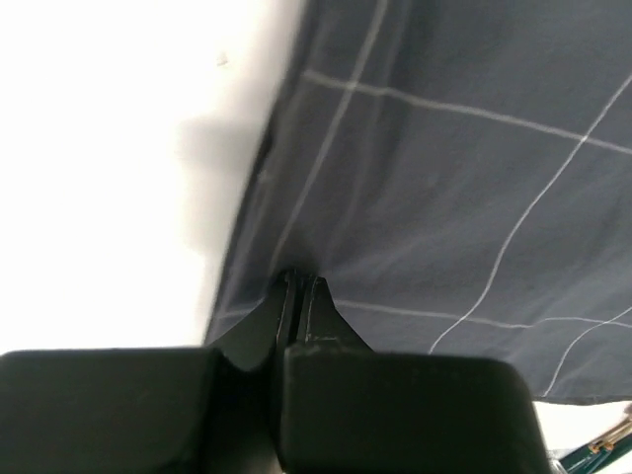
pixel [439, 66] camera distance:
11 centimeters
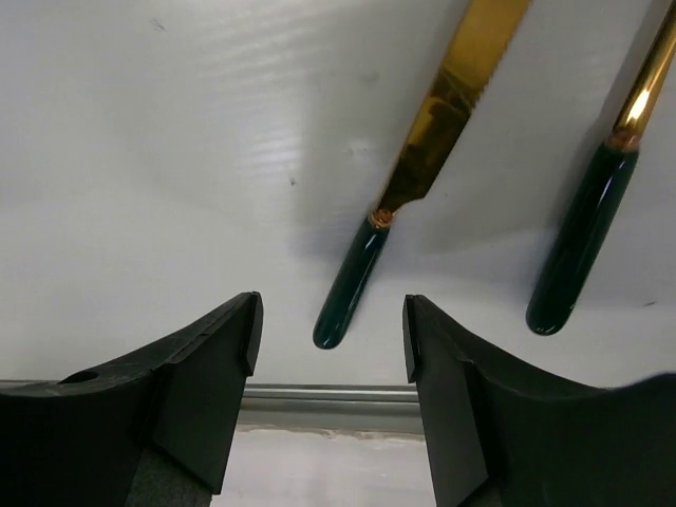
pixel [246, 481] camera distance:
37 centimeters
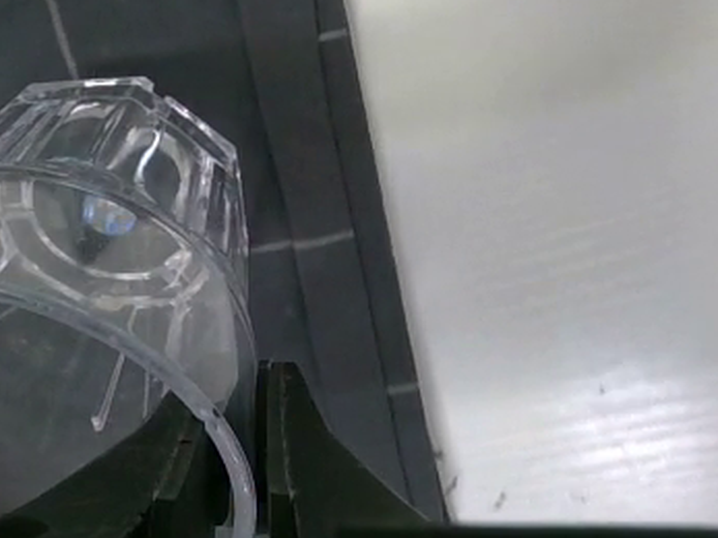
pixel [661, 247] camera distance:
20 centimeters
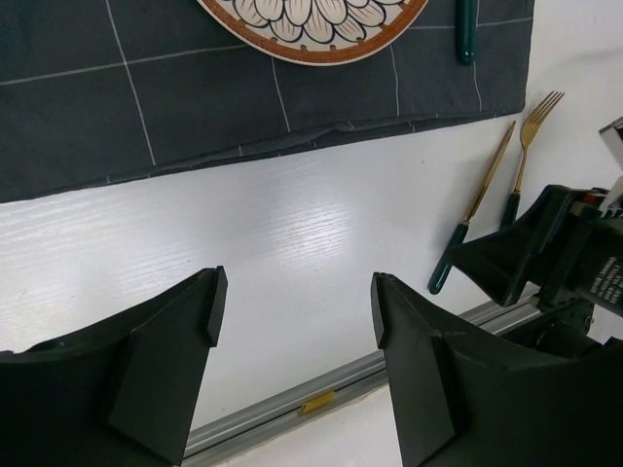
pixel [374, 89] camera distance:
30 centimeters
